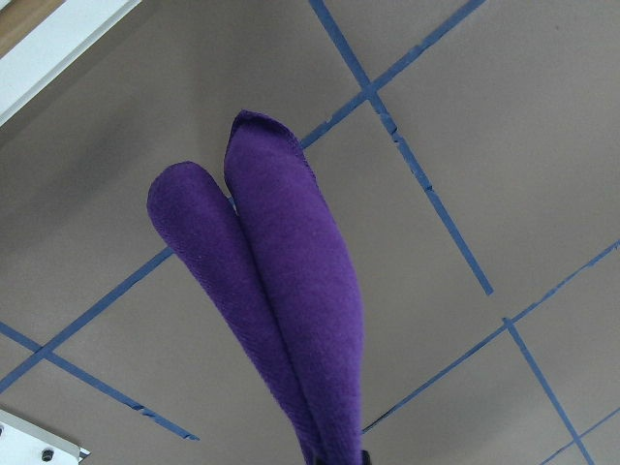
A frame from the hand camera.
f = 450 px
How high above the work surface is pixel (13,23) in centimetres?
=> Its height is 10.5 cm.
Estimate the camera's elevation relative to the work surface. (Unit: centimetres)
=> The camera is at 39.2 cm.
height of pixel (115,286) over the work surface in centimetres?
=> Its height is 0.0 cm.
